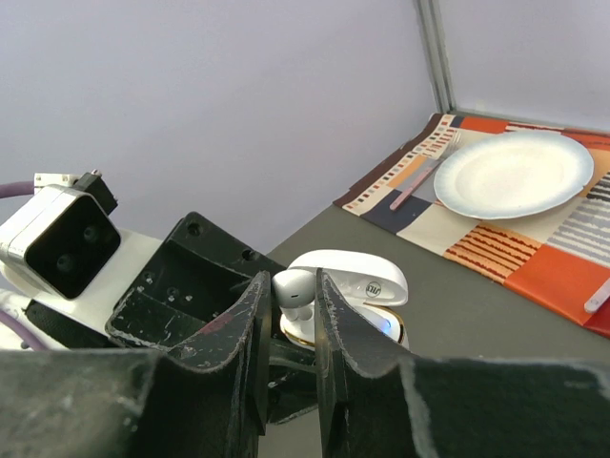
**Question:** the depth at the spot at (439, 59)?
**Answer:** Estimated at 78.1 cm.

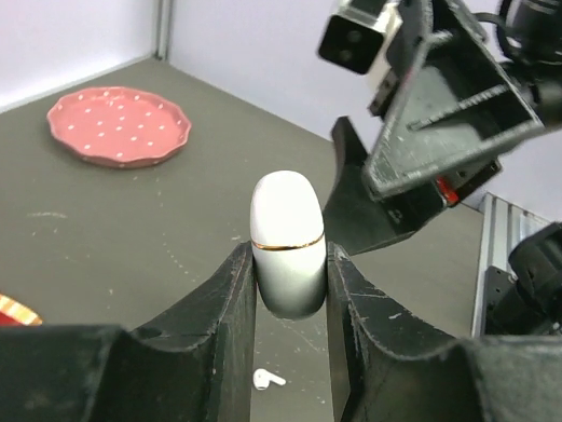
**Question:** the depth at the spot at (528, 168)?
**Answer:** Estimated at 73.1 cm.

